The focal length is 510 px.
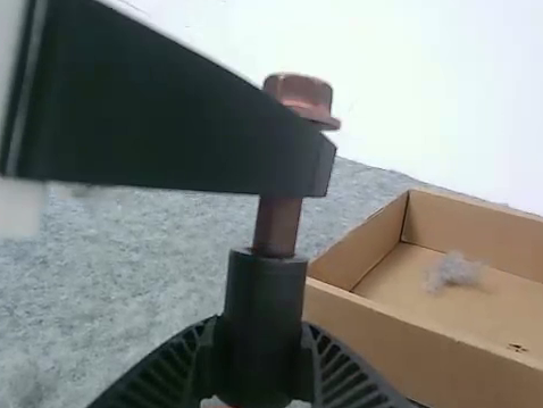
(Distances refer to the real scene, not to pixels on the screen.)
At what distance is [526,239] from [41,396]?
0.902ft

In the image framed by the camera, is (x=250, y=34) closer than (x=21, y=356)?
No

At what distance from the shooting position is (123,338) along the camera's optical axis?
0.829ft

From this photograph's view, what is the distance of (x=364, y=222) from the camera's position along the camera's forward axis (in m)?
0.291

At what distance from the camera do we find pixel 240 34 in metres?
0.578

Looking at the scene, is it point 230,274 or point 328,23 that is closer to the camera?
point 230,274

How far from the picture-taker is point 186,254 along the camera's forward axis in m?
0.330

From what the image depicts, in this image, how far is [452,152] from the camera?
448 millimetres

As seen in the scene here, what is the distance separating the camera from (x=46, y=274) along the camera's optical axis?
0.991 feet

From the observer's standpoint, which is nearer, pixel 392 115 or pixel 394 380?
pixel 394 380

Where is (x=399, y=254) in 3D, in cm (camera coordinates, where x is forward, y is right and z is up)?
(33.7, 8.5, -3.3)

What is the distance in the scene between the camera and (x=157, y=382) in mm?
96

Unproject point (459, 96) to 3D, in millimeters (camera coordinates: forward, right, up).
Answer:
(430, 158, 90)

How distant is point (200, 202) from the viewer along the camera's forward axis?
40.6 cm

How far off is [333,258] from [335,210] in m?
0.142

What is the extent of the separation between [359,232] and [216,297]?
3.49 inches

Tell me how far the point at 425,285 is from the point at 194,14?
0.453 meters

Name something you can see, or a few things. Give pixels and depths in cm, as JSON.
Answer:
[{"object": "black sleeve", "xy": [259, 322], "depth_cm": 11.3}, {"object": "copper hex-head bolt", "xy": [299, 94], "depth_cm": 10.6}, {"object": "cardboard box", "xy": [458, 375], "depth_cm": 19.4}]
